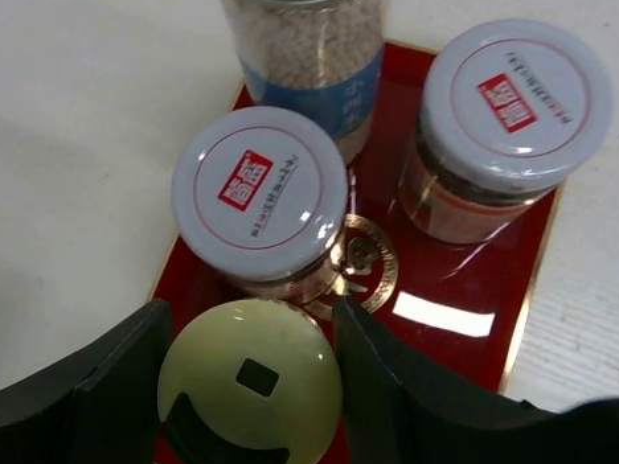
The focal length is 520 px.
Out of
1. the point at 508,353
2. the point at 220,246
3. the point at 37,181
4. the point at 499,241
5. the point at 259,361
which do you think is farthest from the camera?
the point at 37,181

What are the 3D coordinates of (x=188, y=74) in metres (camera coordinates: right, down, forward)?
(-0.071, -0.092, 0.303)

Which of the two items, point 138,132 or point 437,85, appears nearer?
point 437,85

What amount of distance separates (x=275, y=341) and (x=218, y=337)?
1.4 centimetres

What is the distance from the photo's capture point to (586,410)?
35mm

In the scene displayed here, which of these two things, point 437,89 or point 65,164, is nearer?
point 437,89

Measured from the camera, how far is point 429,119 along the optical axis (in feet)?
0.600

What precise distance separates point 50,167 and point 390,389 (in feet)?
0.898

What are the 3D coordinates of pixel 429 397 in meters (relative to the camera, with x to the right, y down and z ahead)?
(0.018, 0.024, 0.077)

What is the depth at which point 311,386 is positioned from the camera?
123 millimetres

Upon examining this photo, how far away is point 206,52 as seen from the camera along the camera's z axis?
0.306 meters

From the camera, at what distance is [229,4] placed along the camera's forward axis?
6.42 inches

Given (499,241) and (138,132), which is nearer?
(499,241)

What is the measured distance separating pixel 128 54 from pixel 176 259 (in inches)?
5.43

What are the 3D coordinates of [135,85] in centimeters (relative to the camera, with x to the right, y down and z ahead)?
(-10.3, -8.7, 30.3)

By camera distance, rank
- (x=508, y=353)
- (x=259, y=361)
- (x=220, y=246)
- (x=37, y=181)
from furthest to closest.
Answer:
(x=37, y=181)
(x=508, y=353)
(x=220, y=246)
(x=259, y=361)

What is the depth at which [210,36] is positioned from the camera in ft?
1.013

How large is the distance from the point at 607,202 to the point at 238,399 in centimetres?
22.9

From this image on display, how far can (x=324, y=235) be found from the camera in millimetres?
175

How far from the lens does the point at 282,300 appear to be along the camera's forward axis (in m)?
0.229

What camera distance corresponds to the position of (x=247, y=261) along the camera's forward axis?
0.171 m

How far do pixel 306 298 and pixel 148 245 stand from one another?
0.097 m

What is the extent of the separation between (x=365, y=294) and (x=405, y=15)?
0.164 metres
